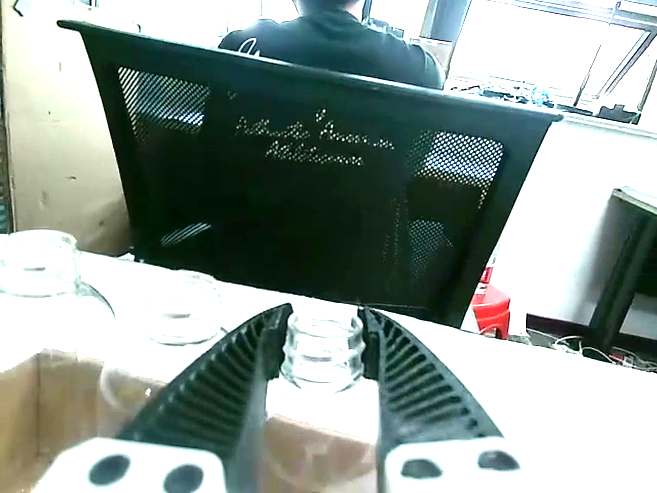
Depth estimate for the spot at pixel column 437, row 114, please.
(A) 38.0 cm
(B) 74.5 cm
(A) 38.0 cm
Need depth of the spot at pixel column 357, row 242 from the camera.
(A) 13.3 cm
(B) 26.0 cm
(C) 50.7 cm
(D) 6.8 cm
(C) 50.7 cm
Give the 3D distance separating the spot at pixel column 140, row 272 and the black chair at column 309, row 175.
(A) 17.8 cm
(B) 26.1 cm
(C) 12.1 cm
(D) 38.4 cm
(A) 17.8 cm
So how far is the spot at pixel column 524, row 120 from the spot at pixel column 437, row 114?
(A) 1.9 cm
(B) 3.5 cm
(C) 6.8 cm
(C) 6.8 cm
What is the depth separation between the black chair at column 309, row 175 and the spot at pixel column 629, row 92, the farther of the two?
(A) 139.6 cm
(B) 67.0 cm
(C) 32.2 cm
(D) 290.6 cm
(A) 139.6 cm
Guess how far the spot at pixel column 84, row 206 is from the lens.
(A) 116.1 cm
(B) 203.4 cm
(A) 116.1 cm
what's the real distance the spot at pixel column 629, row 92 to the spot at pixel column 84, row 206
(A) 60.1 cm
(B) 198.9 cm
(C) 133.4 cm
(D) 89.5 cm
(B) 198.9 cm
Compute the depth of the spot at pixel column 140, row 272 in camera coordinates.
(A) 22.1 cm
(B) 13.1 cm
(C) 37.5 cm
(C) 37.5 cm
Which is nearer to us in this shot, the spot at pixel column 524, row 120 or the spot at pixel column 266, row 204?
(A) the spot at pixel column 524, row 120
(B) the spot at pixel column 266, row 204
(A) the spot at pixel column 524, row 120
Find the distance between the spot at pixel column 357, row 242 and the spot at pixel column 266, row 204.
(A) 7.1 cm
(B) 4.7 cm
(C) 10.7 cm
(C) 10.7 cm
